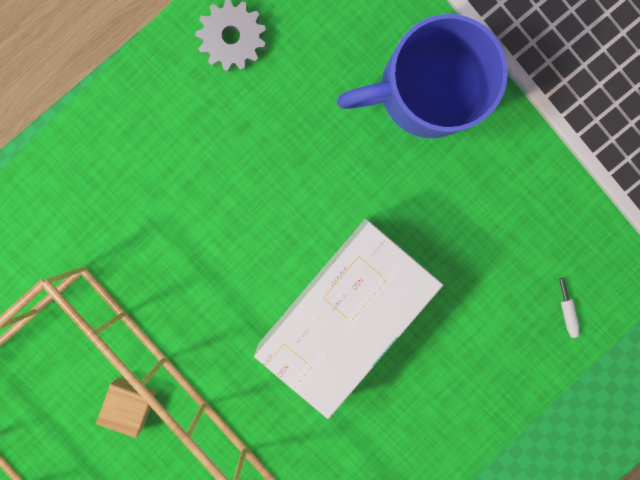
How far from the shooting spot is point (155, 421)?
2.863 ft

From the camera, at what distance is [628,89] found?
2.768 feet

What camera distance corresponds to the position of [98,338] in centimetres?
74.5

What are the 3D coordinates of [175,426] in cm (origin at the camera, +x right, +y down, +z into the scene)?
(-9.7, 12.5, 74.8)

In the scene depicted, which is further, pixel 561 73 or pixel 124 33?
pixel 124 33

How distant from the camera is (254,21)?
2.748 feet

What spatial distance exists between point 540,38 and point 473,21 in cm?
11.7

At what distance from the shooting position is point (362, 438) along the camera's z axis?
873mm

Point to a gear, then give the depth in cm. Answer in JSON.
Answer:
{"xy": [224, 24], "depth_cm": 83.8}

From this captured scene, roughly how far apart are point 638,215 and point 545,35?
0.504ft

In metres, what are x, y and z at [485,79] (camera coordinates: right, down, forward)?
(0.122, -0.118, 0.825)

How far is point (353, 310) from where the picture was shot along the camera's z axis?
0.795 meters

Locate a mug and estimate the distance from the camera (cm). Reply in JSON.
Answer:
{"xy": [438, 78], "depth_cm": 85.6}

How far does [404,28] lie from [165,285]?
0.887ft

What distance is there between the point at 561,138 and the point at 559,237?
7.6 cm

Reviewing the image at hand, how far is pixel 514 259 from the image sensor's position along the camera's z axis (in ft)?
2.844

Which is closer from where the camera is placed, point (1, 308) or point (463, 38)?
point (463, 38)

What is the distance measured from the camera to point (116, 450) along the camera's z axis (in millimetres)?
874
